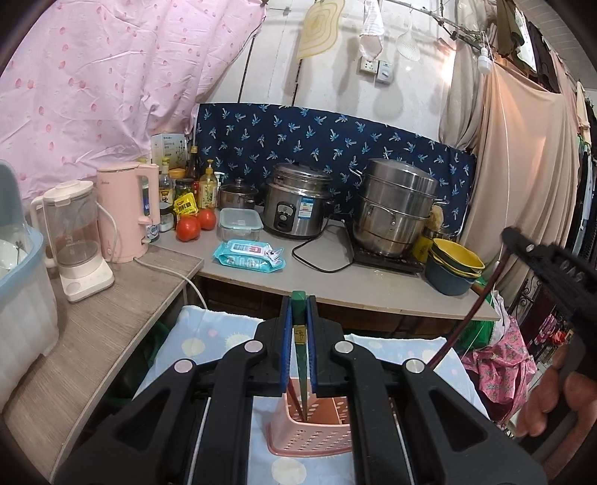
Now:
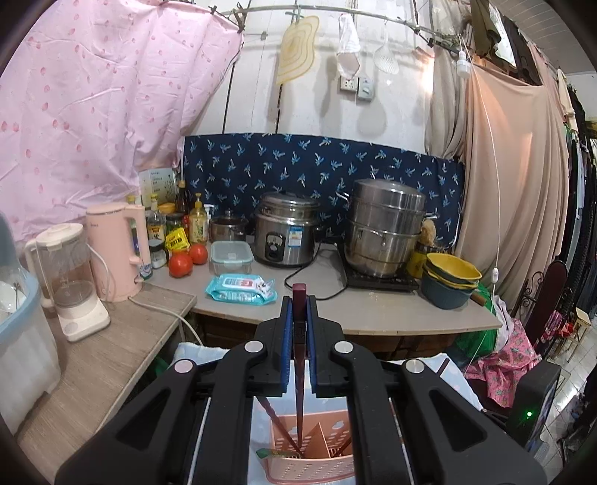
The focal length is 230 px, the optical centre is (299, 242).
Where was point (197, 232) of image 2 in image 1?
[206, 198]
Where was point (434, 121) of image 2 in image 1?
[451, 111]
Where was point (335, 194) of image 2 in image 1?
[348, 171]
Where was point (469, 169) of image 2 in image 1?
[480, 163]
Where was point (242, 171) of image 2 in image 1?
[256, 141]
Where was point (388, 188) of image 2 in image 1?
[401, 168]
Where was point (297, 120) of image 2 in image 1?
[314, 95]
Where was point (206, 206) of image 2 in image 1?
[216, 173]
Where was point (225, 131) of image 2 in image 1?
[240, 100]
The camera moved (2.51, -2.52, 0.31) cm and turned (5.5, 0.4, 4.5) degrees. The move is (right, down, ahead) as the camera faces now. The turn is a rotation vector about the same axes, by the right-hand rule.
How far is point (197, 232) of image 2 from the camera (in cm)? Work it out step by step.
Match in image 1: (206, 198)
Lens distortion: too large to triangulate
Estimated depth ≈ 91.6 cm
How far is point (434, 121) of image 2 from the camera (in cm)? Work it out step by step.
Match in image 1: (451, 111)
Lens distortion: too large to triangulate
Estimated depth ≈ 94.9 cm
